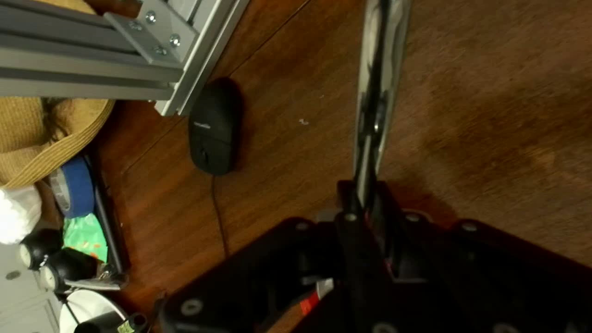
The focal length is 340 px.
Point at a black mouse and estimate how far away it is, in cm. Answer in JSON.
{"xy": [216, 112], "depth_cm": 34.8}
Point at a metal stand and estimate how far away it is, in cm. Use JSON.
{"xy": [77, 54], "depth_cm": 25.4}
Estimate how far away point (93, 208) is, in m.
0.489
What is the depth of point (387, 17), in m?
0.122
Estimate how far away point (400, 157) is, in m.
0.298
